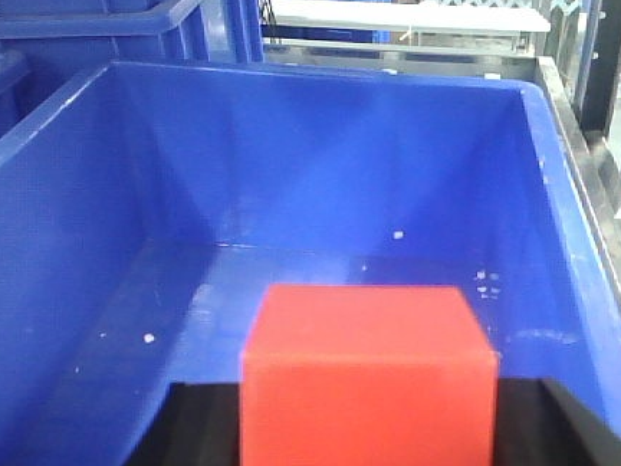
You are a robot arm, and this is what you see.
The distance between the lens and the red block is nine centimetres.
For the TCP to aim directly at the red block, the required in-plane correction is zero centimetres to the right and two centimetres up.
